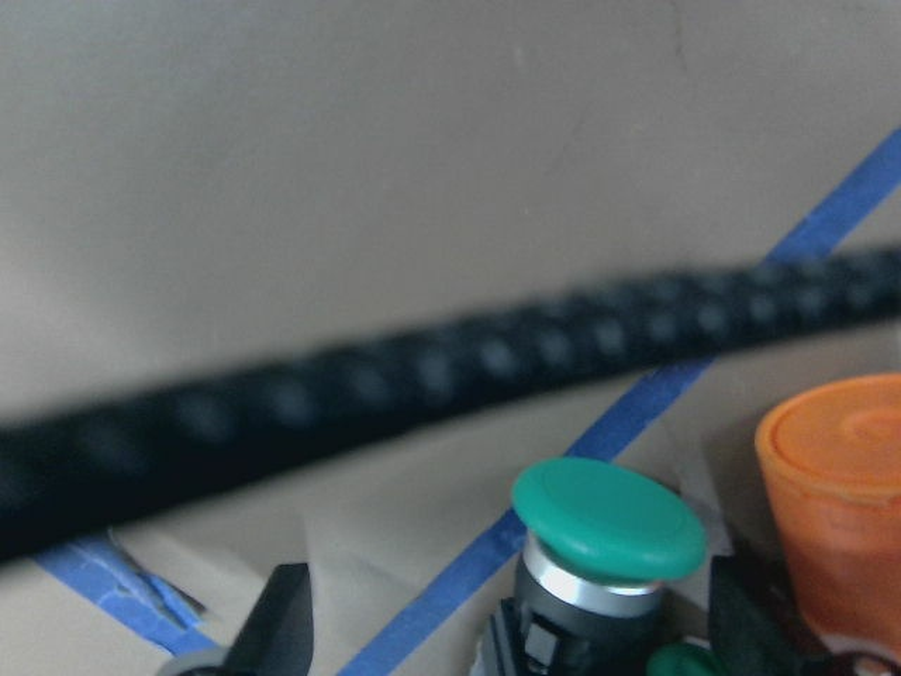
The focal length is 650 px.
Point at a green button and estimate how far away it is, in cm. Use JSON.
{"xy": [611, 524], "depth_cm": 12.3}
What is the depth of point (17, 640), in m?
0.152
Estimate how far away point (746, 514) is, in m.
0.157
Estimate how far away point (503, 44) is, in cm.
12.7
